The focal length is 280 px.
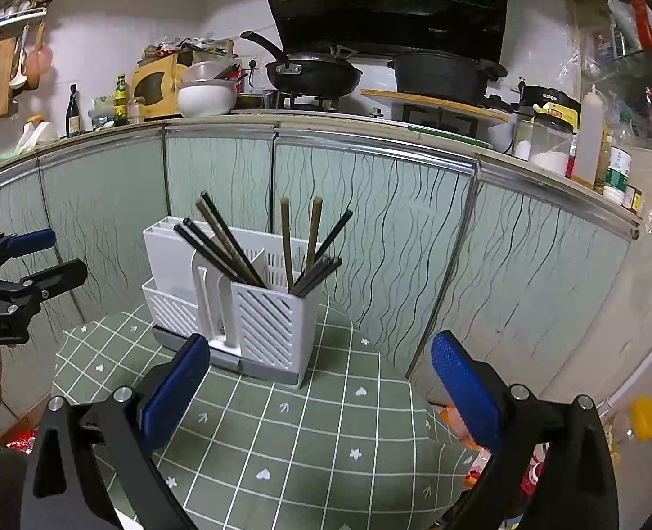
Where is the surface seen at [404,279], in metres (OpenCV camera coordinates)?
(0.178, 0.034, 0.613)

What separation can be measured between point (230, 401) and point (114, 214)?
70.8 cm

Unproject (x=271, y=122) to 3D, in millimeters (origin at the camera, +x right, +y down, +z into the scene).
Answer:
(-128, -335, 584)

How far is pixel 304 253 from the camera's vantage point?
0.334m

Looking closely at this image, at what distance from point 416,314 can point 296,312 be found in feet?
1.445

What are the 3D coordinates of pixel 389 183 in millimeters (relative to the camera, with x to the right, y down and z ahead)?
(129, -166, 535)

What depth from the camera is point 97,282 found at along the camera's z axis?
0.648 m

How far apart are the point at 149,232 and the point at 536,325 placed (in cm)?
76.7

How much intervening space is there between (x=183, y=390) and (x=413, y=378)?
751 millimetres

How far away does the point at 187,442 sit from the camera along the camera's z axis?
0.817ft

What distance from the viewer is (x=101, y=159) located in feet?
1.806

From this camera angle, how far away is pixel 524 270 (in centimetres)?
46.5

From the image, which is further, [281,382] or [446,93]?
[446,93]

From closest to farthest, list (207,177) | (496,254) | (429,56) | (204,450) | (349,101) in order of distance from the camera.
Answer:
(204,450)
(496,254)
(429,56)
(207,177)
(349,101)

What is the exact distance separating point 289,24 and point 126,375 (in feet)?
4.151

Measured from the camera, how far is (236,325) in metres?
0.308

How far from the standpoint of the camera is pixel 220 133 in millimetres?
641

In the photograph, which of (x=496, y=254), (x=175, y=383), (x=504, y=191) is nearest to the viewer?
(x=175, y=383)

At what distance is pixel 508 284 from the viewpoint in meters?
0.494

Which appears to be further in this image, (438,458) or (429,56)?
(429,56)

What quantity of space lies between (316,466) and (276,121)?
66.1 centimetres

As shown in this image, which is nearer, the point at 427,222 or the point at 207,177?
the point at 427,222

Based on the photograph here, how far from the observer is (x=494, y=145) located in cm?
81.0
